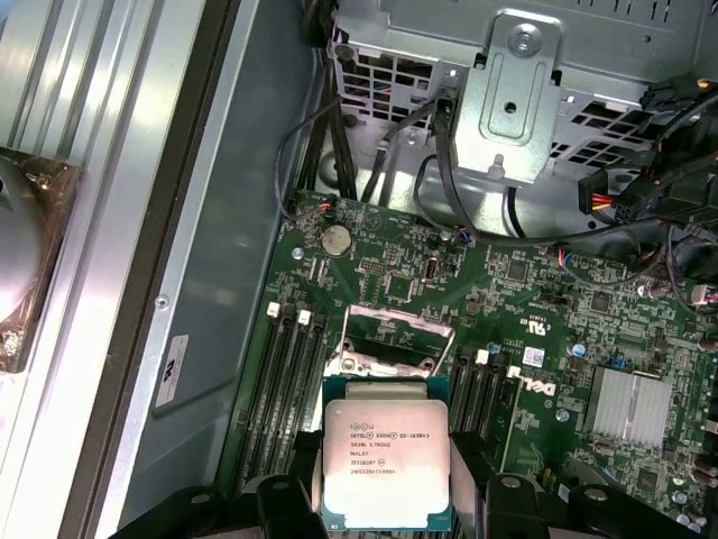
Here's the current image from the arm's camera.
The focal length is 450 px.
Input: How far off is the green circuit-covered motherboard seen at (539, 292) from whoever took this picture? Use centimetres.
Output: ~29.5 centimetres.
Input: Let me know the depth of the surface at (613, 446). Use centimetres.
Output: ~28.4 centimetres.
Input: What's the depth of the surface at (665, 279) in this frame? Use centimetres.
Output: ~28.9 centimetres.
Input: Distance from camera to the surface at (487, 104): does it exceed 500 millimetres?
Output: No.
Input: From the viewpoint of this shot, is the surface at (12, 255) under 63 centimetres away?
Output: Yes.
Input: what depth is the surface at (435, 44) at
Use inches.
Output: ~9.0 inches.
